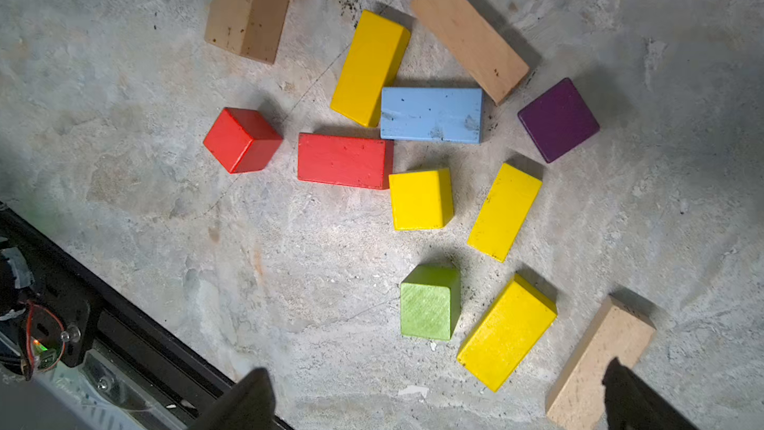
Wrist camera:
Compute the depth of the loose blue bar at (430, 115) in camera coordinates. about 20.6 cm
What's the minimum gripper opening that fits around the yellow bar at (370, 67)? about 3.2 cm
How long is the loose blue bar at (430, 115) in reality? about 6.0 cm
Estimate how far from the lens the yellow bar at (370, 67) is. about 21.4 cm
